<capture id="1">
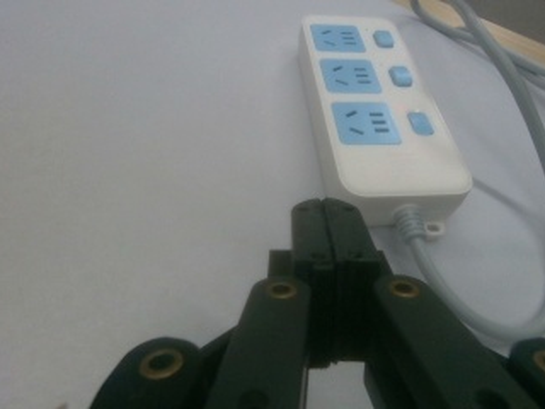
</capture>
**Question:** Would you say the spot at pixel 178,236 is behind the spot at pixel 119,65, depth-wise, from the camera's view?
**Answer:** no

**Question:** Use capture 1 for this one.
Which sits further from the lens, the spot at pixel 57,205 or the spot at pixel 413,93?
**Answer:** The spot at pixel 413,93 is the farther one.

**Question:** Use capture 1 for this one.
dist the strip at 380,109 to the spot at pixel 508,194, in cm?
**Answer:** Looks like 9.8 centimetres.

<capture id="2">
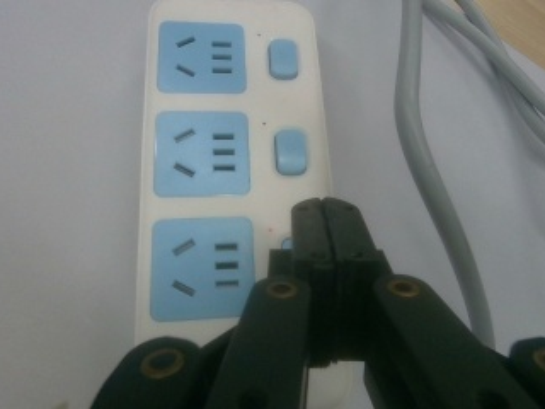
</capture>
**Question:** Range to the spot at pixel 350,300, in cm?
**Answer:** I'd estimate 7.9 centimetres.

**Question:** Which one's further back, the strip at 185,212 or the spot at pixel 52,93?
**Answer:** That would be the spot at pixel 52,93.

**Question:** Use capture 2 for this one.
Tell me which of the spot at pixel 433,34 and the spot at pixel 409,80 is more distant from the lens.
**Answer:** The more distant is the spot at pixel 433,34.

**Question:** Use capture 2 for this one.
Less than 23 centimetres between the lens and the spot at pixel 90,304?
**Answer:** yes

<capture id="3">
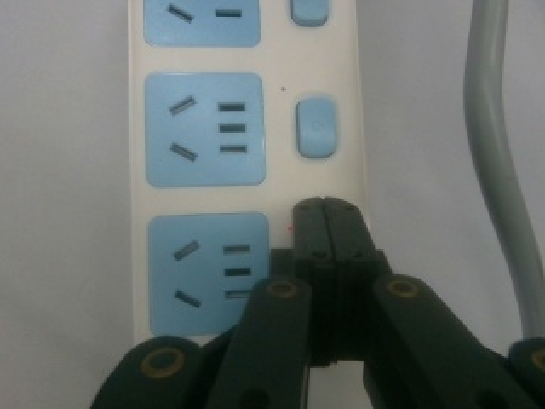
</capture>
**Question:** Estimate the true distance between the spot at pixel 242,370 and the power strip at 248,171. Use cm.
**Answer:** They're about 6.6 centimetres apart.

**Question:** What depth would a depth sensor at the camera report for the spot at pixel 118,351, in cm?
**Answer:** Roughly 13.2 centimetres.

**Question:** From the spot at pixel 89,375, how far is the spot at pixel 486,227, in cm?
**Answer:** Close to 15.9 centimetres.

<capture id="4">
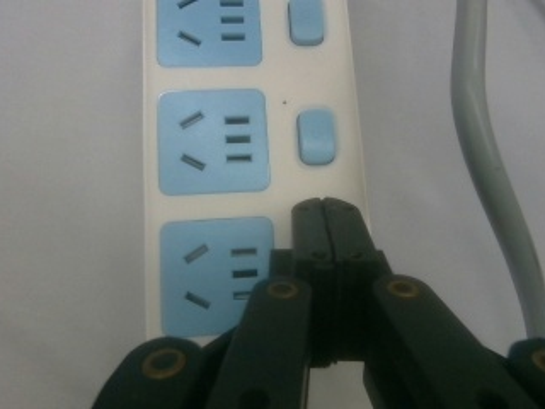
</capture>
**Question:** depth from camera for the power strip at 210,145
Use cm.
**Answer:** About 11.8 centimetres from the camera.

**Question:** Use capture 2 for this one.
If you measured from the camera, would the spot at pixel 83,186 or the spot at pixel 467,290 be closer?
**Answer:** It looks like the spot at pixel 467,290 is nearer.

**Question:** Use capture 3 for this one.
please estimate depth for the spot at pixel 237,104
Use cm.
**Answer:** Its depth is about 11.1 centimetres.

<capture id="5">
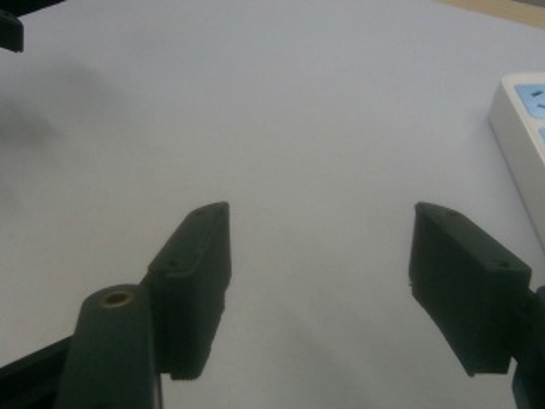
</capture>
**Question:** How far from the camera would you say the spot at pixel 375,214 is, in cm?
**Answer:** 20.0 centimetres.

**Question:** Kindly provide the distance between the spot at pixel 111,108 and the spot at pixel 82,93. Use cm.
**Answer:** Approximately 4.1 centimetres.

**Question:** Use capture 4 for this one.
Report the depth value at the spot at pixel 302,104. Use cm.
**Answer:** Close to 12.1 centimetres.

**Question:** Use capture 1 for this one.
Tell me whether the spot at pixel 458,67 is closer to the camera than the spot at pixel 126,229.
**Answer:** no

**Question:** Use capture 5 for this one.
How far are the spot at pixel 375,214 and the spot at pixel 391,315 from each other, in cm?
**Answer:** It comes to 5.8 centimetres.

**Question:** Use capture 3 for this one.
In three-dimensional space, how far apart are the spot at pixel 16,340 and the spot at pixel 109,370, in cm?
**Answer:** That's roughly 3.3 centimetres.

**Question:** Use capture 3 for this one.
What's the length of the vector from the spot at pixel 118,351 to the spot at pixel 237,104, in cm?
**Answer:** 9.5 centimetres

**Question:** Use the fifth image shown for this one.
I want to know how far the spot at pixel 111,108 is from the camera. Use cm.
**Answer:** Depth: 29.2 centimetres.

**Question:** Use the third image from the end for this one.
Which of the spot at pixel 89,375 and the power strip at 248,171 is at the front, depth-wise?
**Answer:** Looks like the power strip at 248,171.

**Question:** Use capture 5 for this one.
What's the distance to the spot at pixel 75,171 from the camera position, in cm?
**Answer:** About 24.8 centimetres from the camera.

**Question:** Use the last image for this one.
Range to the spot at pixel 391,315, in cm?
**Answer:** About 16.3 centimetres.

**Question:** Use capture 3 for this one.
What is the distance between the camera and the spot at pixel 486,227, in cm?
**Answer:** The camera is 14.6 centimetres from the spot at pixel 486,227.

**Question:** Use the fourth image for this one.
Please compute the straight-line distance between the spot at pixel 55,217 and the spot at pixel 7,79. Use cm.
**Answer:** Looks like 5.8 centimetres.

